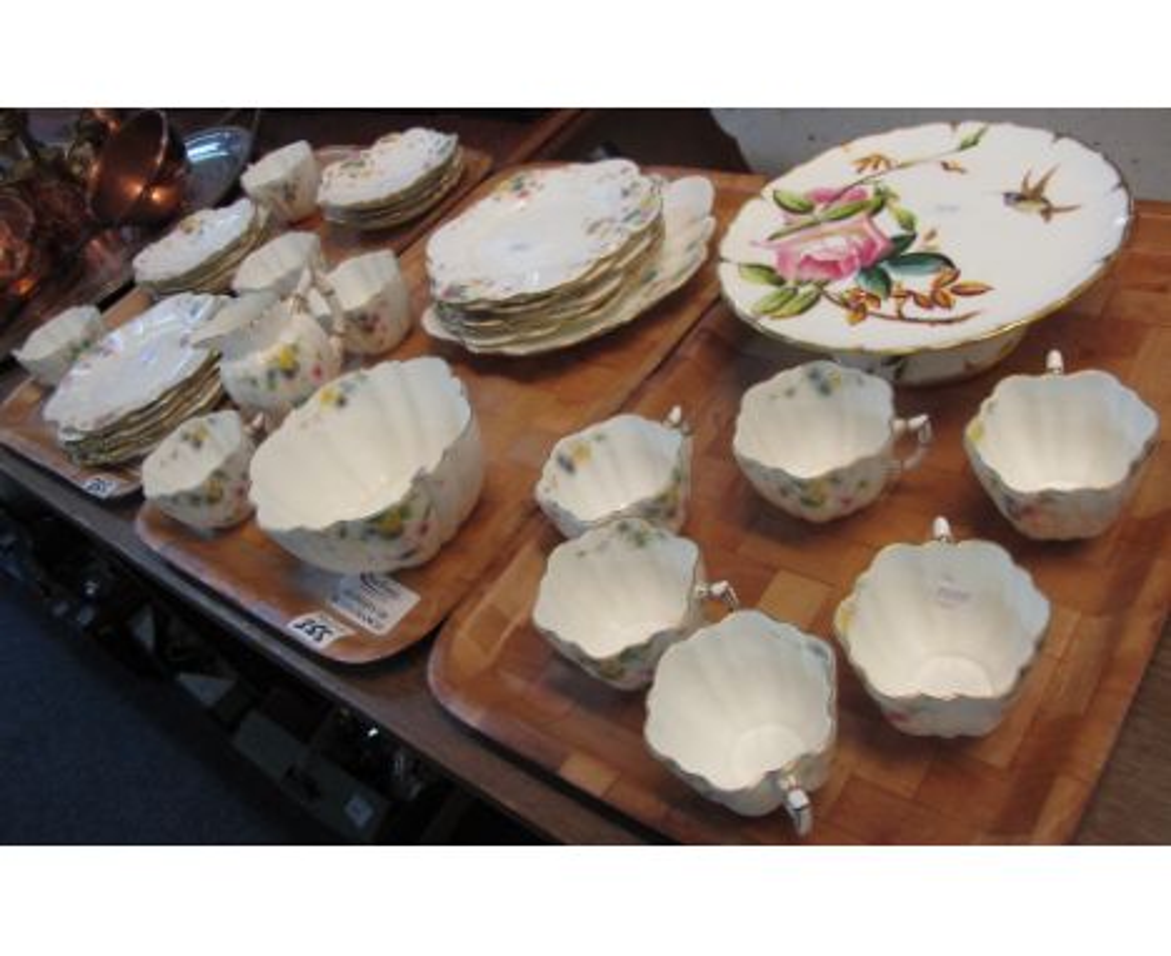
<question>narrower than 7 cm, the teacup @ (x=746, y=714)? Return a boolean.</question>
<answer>False</answer>
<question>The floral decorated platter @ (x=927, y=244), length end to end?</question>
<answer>Approximately 22.1 cm</answer>
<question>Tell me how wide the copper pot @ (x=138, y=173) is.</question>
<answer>Approximately 9.9 cm</answer>
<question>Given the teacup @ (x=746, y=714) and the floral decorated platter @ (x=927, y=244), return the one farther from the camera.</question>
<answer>The floral decorated platter</answer>
